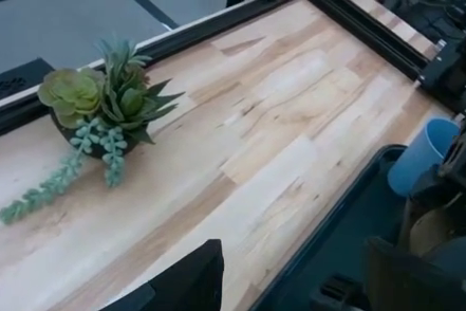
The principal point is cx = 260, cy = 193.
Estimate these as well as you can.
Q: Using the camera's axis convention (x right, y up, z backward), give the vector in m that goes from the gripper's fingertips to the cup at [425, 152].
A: 0.205, 0.073, -0.337
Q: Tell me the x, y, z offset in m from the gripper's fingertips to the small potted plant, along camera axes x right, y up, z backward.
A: -0.166, 0.109, -0.235
